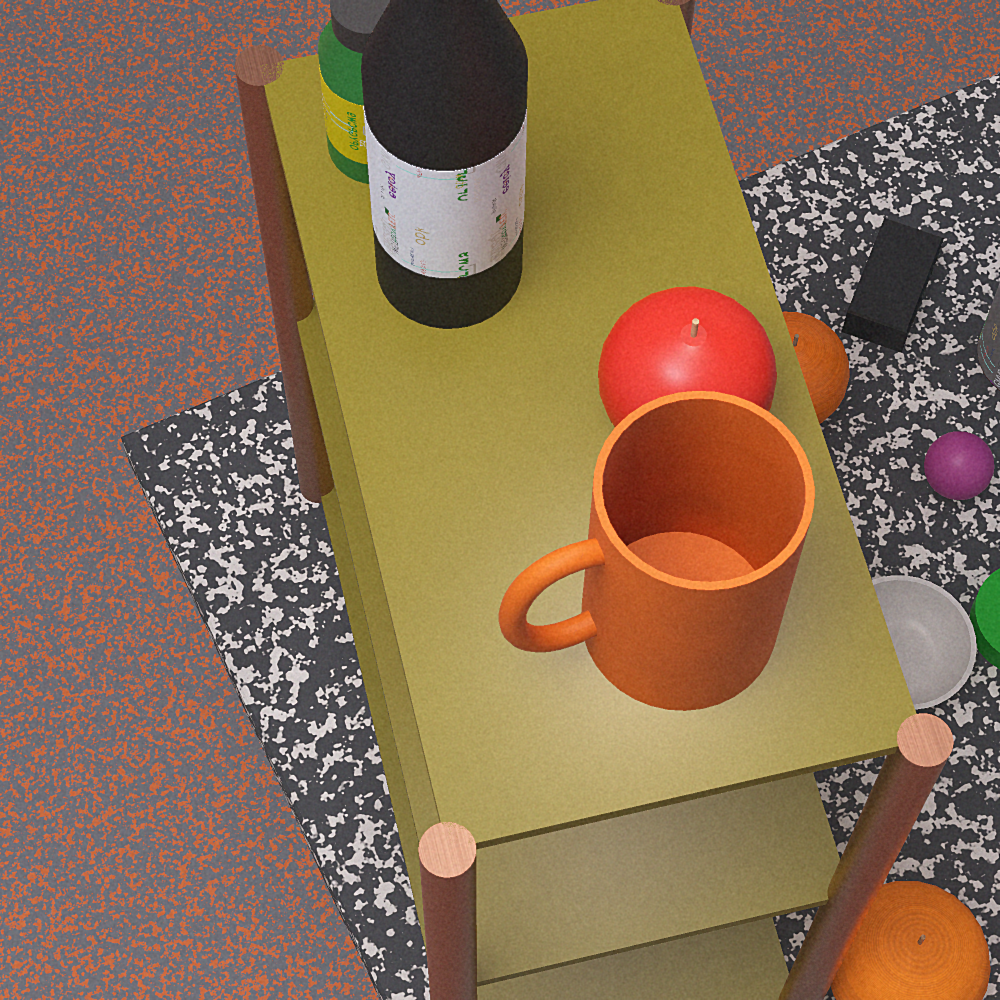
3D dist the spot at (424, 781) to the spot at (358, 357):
0.23 m
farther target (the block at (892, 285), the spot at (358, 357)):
The block at (892, 285)
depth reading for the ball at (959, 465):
1.37 m
